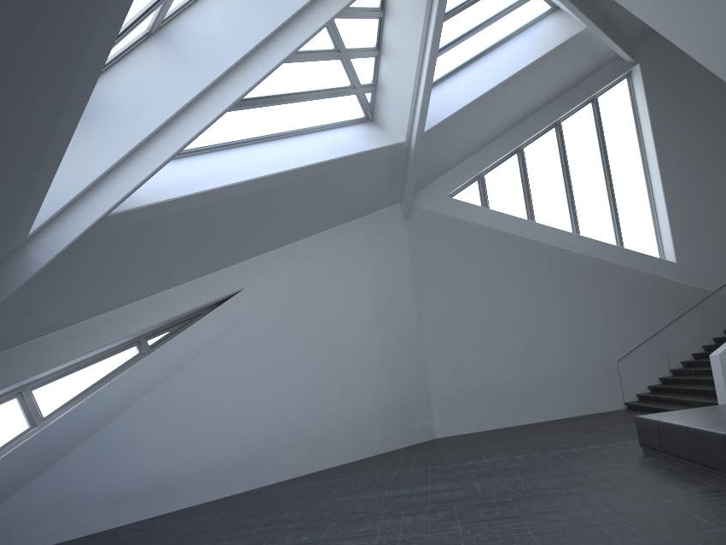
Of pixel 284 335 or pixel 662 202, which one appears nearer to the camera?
pixel 284 335

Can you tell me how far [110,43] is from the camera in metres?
4.85

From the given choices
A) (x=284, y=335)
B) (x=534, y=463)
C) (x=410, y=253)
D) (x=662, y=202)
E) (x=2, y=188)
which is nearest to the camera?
(x=2, y=188)

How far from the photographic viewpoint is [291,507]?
10740 mm

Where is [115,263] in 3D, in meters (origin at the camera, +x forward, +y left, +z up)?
(11.69, 3.77, 0.14)

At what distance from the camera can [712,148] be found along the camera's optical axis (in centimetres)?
2157

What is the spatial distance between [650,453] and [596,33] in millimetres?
12317

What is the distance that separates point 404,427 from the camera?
57.9ft

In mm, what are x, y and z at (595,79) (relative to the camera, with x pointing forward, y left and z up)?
(21174, -6557, 5459)

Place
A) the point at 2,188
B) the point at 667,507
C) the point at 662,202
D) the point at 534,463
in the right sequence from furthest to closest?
the point at 662,202 → the point at 534,463 → the point at 667,507 → the point at 2,188

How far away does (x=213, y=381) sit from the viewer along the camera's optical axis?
43.4 ft

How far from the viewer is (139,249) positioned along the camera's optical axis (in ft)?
39.2

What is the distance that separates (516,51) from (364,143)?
5.37m

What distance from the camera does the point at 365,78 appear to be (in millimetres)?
16726

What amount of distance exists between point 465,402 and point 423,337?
1936 mm

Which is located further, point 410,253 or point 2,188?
point 410,253

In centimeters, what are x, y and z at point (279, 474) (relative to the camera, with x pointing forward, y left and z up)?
(1409, 155, -374)

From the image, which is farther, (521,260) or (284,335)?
(521,260)

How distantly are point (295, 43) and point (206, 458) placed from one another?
6911mm

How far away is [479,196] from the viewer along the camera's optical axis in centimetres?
2053

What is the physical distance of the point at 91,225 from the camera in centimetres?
1023

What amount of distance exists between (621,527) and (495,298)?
506 inches

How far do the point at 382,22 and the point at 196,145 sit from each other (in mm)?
5103
